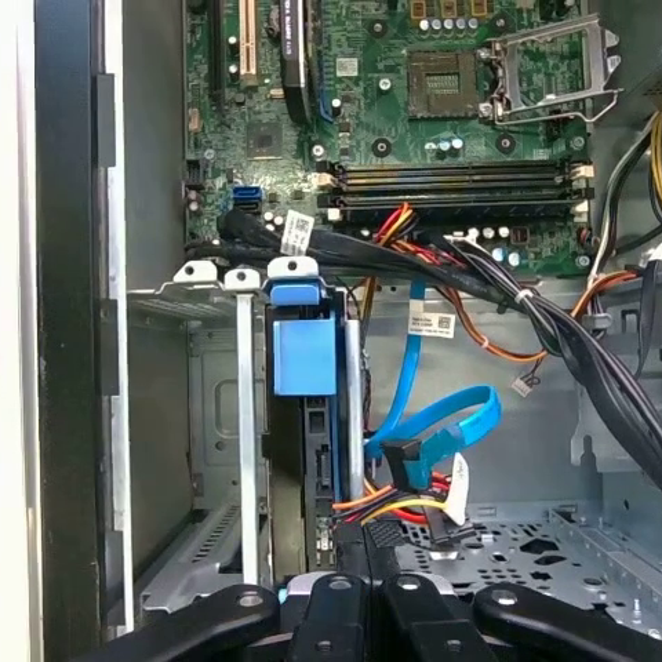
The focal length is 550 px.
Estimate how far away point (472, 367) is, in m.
0.34
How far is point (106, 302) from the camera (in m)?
0.18
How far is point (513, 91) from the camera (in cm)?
32.3
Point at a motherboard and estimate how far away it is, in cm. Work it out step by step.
Position in the image: (339, 111)
Edge pixels: (186, 137), (586, 137)
Size in pixels = 586 - 186 = 400 px
Physical size ~ 24.2 cm
Depth = focal length * physical size / size in pixels = 550 * 24.2 / 400 = 33.3 cm
